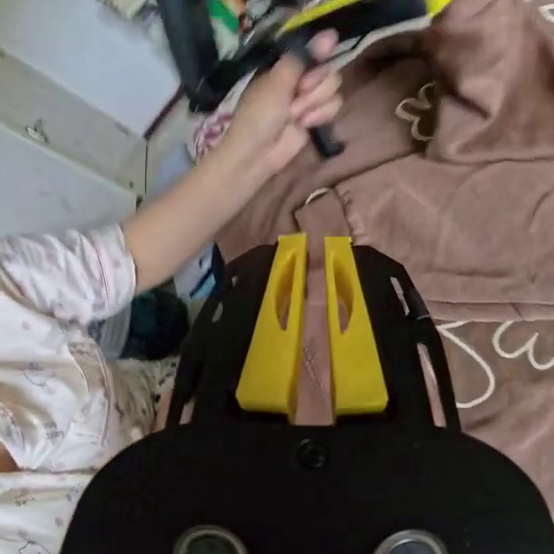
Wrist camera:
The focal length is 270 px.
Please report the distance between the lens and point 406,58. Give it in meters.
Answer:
0.336
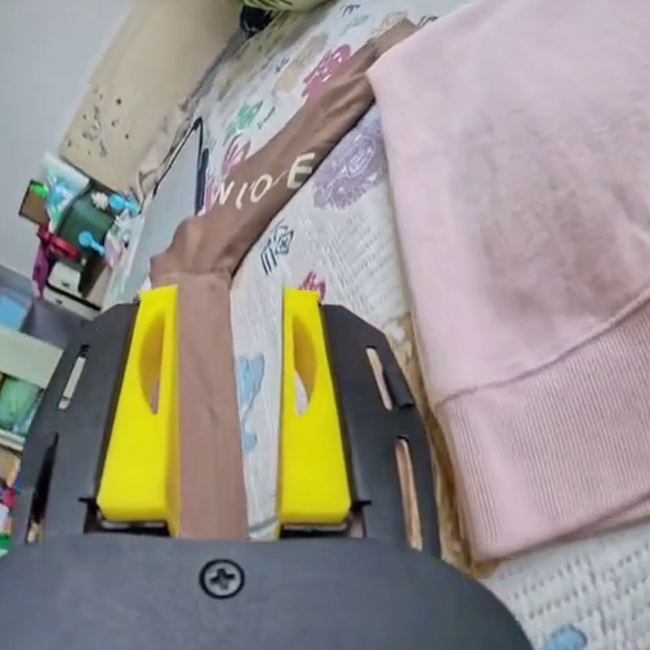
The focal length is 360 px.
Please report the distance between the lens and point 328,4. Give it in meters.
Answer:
0.966
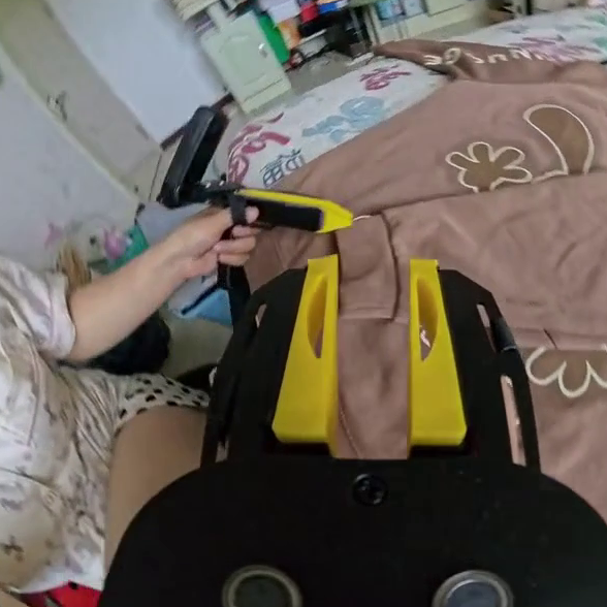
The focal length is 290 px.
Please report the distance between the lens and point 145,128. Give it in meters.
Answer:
2.802
